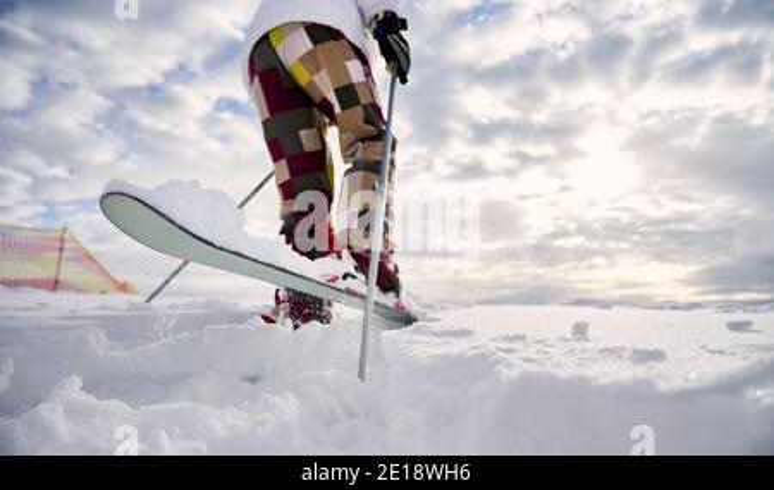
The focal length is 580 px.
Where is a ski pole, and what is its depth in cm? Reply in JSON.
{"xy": [379, 232], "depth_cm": 183.7}
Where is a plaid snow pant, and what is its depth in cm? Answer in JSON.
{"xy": [303, 117], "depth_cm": 231.5}
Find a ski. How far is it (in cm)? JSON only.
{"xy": [227, 258], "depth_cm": 163.4}
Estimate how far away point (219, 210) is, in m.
1.628
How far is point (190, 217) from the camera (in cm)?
153.9
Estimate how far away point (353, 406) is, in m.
1.333
